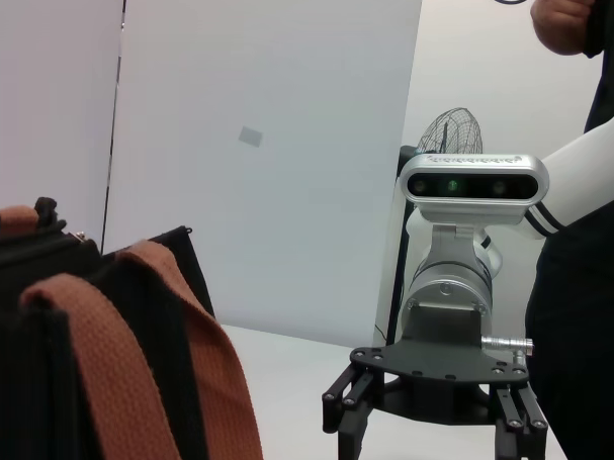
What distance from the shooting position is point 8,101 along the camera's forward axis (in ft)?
2.293

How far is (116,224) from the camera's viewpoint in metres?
0.872

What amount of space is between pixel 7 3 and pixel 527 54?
5.982 feet

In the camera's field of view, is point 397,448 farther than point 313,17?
No

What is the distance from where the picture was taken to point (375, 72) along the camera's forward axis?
78.1cm

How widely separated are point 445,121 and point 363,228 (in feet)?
4.944

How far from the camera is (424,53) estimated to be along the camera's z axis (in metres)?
2.164

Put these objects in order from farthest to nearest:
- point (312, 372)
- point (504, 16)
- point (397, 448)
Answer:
point (504, 16) → point (312, 372) → point (397, 448)

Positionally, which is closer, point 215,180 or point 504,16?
point 215,180

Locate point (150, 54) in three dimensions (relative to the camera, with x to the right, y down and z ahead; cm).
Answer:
(-21.0, -23.6, 83.0)

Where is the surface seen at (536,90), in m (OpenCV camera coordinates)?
(0.781, -0.476, 2.123)

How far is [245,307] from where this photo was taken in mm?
861

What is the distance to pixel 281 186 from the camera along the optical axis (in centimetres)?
82.8

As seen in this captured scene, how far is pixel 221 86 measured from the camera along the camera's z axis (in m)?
0.820

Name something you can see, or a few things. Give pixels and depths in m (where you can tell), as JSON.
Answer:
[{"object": "fan", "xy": [449, 138], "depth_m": 2.203}, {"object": "person", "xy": [588, 239]}]

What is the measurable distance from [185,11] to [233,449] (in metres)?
0.693

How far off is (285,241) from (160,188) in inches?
7.48

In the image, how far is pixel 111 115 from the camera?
85.5 cm
